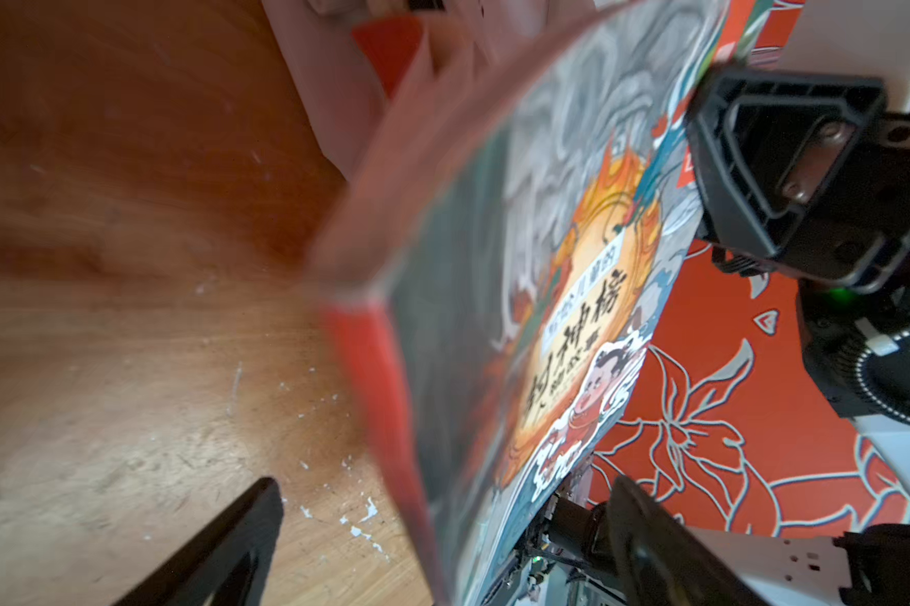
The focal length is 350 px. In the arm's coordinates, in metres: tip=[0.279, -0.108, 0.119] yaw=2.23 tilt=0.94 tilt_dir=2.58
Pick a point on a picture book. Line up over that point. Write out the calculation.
Picture book: pixel (555, 320)
Where the gripper would land: (255, 388)
Gap right in the picture ~ 0.040 m
Gap up in the picture ~ 0.040 m
Picture right, in the arm's axes = (cos(yaw), sin(yaw)) = (cos(2.23), sin(2.23)) = (-0.612, 0.790)
Picture up, in the arm's axes = (-sin(yaw), cos(yaw)) = (-0.790, -0.612)
Move = gap right * picture right + gap up * picture up = 0.040 * (-0.612, 0.790) + 0.040 * (-0.790, -0.612) = (-0.056, 0.007) m
Goal = tip + move = (0.279, -0.108) + (-0.056, 0.007) = (0.223, -0.101) m
Distance to move = sqrt((-0.056)**2 + 0.007**2) = 0.056 m
Lined up before moving (within 0.02 m)? 0.056 >= 0.02, so no
